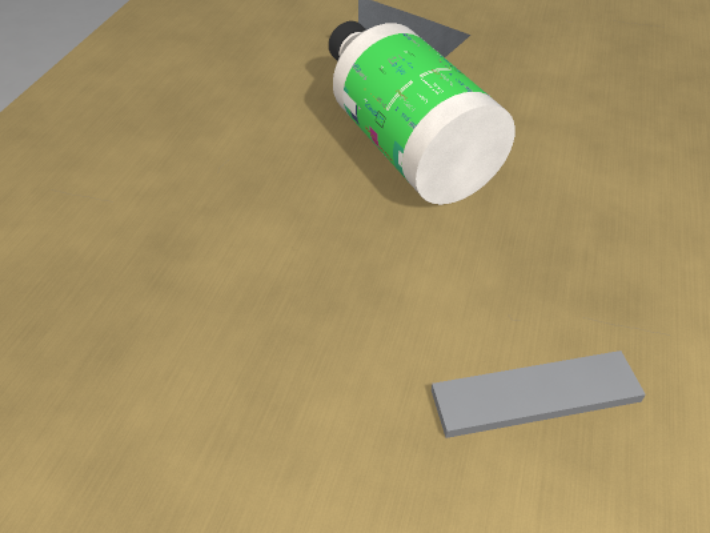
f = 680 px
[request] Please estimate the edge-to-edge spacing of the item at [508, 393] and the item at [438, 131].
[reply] 11cm.
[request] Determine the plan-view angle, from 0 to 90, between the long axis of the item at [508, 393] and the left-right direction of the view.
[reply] 11 degrees.
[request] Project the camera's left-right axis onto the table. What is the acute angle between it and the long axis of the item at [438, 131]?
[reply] 61 degrees.
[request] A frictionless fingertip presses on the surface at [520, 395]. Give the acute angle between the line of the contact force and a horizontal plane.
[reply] 90 degrees.
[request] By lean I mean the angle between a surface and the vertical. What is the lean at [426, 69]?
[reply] 88 degrees.
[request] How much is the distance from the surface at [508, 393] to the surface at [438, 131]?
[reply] 14cm.
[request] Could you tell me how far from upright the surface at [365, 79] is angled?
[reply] 37 degrees.
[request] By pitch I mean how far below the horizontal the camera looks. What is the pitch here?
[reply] 49 degrees.
